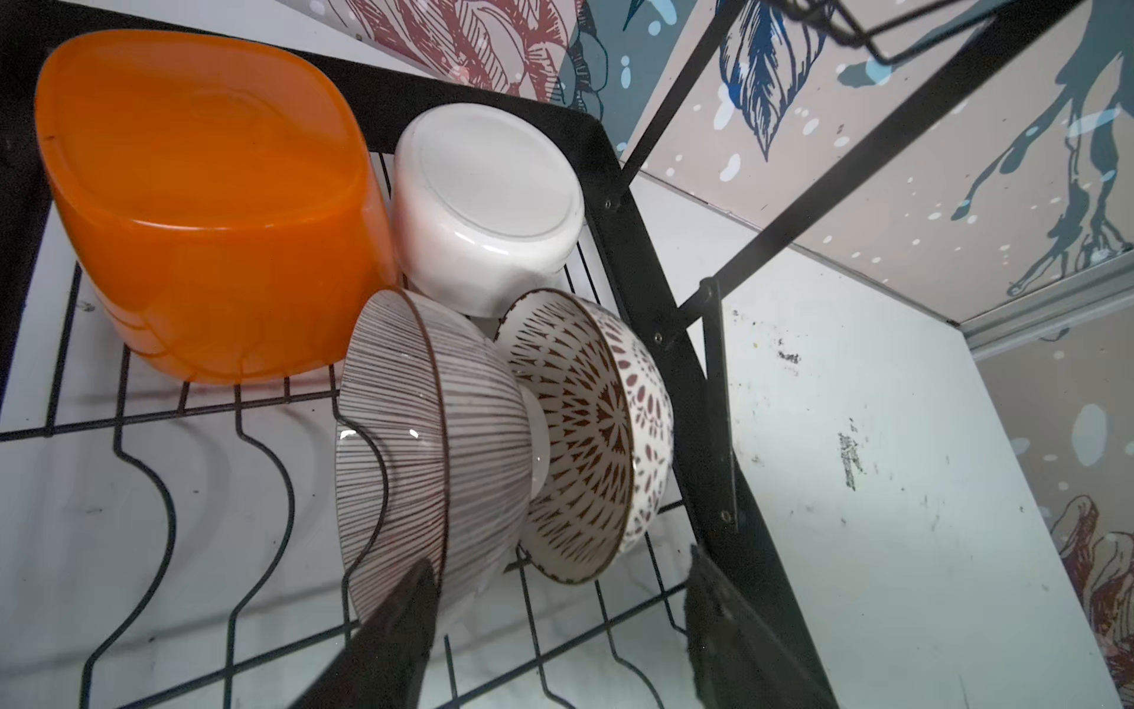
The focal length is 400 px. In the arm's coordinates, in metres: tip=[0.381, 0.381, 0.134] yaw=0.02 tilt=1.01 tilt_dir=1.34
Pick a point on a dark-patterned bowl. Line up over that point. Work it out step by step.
Dark-patterned bowl: at (589, 430)
Spot straight below the gripper: (467, 579)
Gap right in the image ≈ 0.045 m
Gap up in the image ≈ 0.060 m
Image right, in the arm's axes = (cos(yaw), sin(yaw)) = (cos(0.02), sin(0.02)) = (1.000, 0.020)
Image up, in the arm's axes = (-sin(yaw), cos(yaw)) = (-0.020, 1.000)
Move = gap right × image right + gap up × image up = 0.045 × (1.000, 0.020) + 0.060 × (-0.020, 1.000) = (0.044, 0.061) m
Goal = tip + move = (0.381, 0.381) + (0.044, 0.061) = (0.425, 0.442) m
Length of the move = √(0.044² + 0.061²) = 0.075 m
Lined up to begin with (within 0.02 m)? 0.075 ≥ 0.02, so no
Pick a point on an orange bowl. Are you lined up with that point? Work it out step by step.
Orange bowl: at (208, 202)
Spot straight below the gripper: (467, 579)
Gap right in the image ≈ -0.105 m
Gap up in the image ≈ 0.093 m
Image right, in the arm's axes = (cos(yaw), sin(yaw)) = (cos(0.02), sin(0.02)) = (1.000, 0.020)
Image up, in the arm's axes = (-sin(yaw), cos(yaw)) = (-0.020, 1.000)
Move = gap right × image right + gap up × image up = -0.105 × (1.000, 0.020) + 0.093 × (-0.020, 1.000) = (-0.107, 0.091) m
Goal = tip + move = (0.381, 0.381) + (-0.107, 0.091) = (0.274, 0.472) m
Length of the move = √((-0.107)² + 0.091²) = 0.140 m
Lined up (within 0.02 m)? 0.140 ≥ 0.02, so no
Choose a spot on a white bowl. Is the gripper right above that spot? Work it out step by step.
White bowl: at (491, 202)
Spot straight below the gripper: (467, 579)
Gap right in the image ≈ -0.019 m, after correcting for the viewing angle (in raw pixels, the point is right of the landing spot)
Gap up in the image ≈ 0.152 m
Image right, in the arm's axes = (cos(yaw), sin(yaw)) = (cos(0.02), sin(0.02)) = (1.000, 0.020)
Image up, in the arm's axes = (-sin(yaw), cos(yaw)) = (-0.020, 1.000)
Move = gap right × image right + gap up × image up = -0.019 × (1.000, 0.020) + 0.152 × (-0.020, 1.000) = (-0.022, 0.152) m
Goal = tip + move = (0.381, 0.381) + (-0.022, 0.152) = (0.359, 0.533) m
Length of the move = √((-0.022)² + 0.152²) = 0.154 m
Lined up (within 0.02 m)? 0.154 ≥ 0.02, so no
